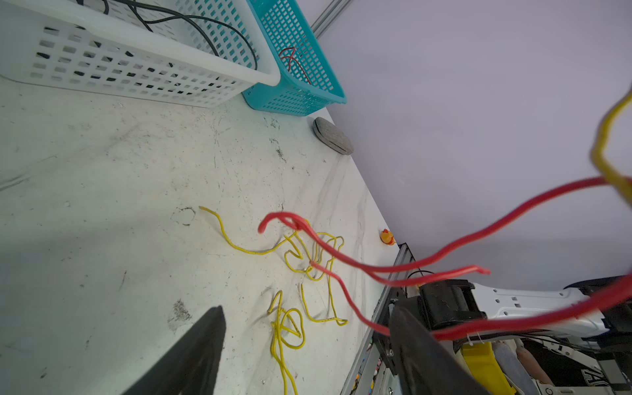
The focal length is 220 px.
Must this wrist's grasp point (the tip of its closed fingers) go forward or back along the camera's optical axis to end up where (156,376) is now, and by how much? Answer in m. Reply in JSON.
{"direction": "back", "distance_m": 0.036}

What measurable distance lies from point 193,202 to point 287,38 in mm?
487

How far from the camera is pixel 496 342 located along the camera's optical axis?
0.697 metres

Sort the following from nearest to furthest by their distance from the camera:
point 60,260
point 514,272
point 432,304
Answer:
point 60,260
point 432,304
point 514,272

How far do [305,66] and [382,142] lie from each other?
0.334m

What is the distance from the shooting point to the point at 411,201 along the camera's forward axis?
71.5cm

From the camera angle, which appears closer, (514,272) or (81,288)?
(81,288)

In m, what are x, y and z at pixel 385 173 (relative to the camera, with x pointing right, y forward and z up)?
(0.248, 0.738, 0.065)

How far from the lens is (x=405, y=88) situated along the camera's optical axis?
66.5 centimetres

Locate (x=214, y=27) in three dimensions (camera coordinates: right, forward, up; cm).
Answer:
(-13.5, 31.5, 22.1)

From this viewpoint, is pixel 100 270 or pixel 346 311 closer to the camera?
pixel 100 270

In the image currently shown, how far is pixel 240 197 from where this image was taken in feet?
0.973

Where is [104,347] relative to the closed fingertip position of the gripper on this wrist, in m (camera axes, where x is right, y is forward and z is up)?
(-0.140, 0.057, -0.047)

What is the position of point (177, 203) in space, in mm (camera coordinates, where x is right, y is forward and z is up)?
(-137, 230, -9)

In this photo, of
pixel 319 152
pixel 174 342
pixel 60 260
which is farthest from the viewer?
pixel 319 152

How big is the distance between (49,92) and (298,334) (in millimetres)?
327

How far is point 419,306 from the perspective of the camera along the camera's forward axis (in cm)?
41.7

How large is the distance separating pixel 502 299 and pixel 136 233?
1.693ft

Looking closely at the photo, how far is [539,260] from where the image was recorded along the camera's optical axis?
0.596 meters

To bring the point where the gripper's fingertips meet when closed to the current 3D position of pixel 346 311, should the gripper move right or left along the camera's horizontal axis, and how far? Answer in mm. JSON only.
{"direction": "right", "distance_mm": 60}

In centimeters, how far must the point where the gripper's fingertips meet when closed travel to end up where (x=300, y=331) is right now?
21.0

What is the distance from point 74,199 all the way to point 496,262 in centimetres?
88.1

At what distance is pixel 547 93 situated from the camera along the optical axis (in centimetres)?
52.4

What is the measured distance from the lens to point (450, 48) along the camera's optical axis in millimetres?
596

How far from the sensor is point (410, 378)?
0.086 metres

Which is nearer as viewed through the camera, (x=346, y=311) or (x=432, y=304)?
(x=346, y=311)

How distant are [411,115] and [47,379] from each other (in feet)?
2.553
